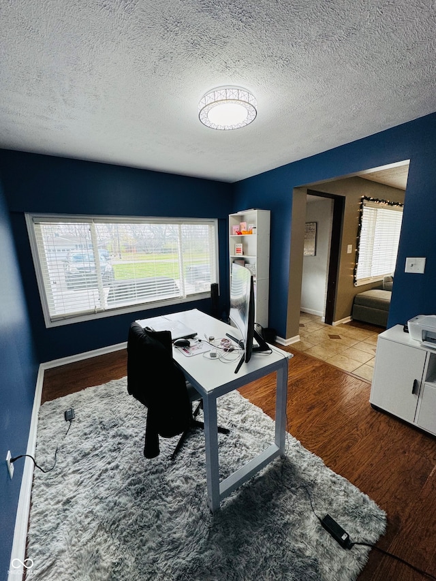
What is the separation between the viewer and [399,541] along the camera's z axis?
3.81 feet

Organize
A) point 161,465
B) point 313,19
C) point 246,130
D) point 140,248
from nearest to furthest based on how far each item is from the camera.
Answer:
point 313,19
point 161,465
point 246,130
point 140,248

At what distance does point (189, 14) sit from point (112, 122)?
1174mm

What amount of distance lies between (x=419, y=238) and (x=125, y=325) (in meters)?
3.49

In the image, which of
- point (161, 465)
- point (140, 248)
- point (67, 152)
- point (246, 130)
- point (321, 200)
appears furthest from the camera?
point (321, 200)

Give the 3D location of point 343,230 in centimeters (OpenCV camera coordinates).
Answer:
(209, -100, 379)

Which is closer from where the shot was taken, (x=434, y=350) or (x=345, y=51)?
(x=345, y=51)

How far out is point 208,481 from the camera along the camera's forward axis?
4.25 ft

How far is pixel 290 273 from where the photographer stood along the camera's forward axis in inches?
124

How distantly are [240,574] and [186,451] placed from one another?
0.73m

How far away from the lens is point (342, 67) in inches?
51.1

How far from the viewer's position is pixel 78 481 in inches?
58.6

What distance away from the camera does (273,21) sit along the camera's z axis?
1017mm

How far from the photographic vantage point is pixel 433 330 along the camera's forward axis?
166 centimetres

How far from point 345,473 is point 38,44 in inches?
118

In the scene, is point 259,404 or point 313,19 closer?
point 313,19

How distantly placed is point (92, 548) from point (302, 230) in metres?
3.43

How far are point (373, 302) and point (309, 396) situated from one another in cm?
268

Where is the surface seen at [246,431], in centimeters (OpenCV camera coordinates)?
(23, 114, 183)

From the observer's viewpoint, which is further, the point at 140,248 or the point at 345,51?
the point at 140,248

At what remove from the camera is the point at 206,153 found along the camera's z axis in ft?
8.40

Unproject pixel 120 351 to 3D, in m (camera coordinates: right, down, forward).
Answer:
(-1.39, 0.87, 3.23)

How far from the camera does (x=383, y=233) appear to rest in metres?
4.43
